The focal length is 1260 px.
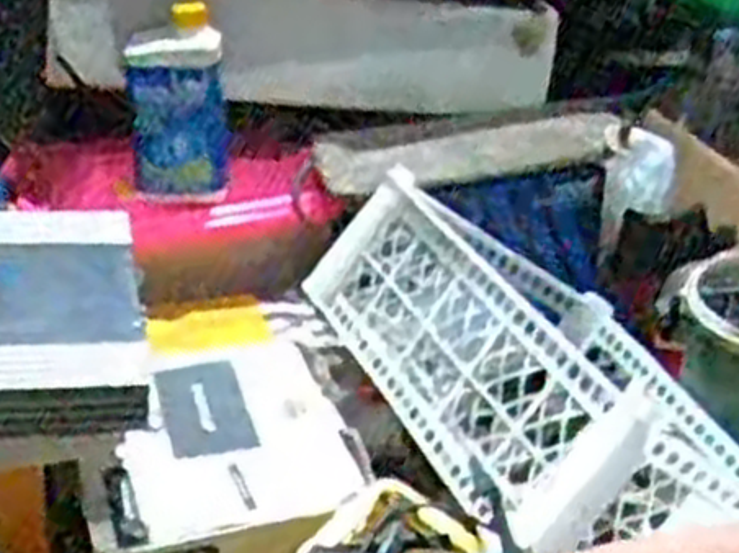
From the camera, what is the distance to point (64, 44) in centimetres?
117.9

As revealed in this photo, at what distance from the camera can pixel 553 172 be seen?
1345 millimetres

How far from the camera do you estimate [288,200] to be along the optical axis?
4.169ft

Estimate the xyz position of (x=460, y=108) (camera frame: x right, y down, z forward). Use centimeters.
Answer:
(11.0, -20.3, 152.3)

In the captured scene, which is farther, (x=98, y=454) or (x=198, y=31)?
(x=198, y=31)

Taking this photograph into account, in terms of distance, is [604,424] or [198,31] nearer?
[604,424]

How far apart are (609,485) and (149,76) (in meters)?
0.60

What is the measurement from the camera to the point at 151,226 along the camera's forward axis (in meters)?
1.31

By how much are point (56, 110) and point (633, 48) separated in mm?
784

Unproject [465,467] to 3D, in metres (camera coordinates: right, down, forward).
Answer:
(0.071, 0.141, 0.944)

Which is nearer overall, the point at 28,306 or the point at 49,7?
the point at 28,306

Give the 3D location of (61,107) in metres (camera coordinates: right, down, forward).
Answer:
(-0.296, -0.163, 1.217)

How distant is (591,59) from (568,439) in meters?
0.91

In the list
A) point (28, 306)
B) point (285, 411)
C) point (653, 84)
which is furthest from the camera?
point (653, 84)

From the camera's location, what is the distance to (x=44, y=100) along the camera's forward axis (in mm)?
1212

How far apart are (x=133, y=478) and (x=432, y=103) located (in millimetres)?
695

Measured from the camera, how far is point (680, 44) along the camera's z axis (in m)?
1.60

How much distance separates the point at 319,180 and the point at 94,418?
0.42m

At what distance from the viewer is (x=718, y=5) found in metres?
1.51

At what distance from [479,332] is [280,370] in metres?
0.20

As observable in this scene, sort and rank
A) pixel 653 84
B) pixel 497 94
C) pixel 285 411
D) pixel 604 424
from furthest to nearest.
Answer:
pixel 653 84, pixel 497 94, pixel 285 411, pixel 604 424

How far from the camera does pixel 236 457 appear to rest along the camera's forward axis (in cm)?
101.7

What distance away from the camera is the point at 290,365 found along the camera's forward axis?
3.620 feet
